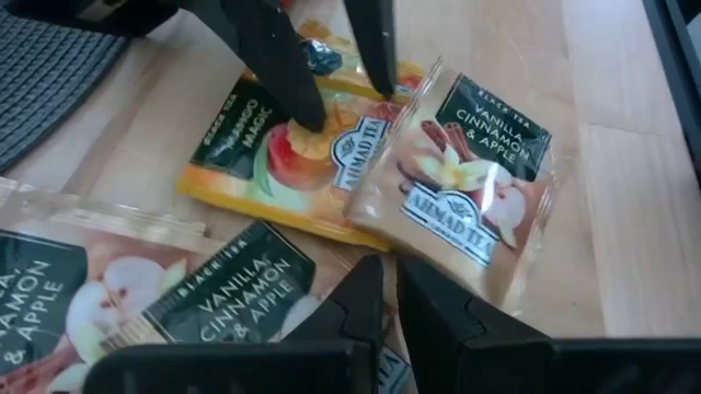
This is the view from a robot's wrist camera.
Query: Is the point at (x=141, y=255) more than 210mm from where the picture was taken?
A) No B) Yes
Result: A
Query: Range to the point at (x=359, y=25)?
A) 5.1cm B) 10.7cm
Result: B
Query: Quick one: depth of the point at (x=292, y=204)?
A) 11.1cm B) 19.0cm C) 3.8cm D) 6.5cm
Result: A
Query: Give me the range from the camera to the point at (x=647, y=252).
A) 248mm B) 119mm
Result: B
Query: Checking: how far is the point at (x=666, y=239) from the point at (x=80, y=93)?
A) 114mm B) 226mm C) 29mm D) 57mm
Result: B
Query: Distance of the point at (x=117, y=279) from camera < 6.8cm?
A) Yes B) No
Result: B
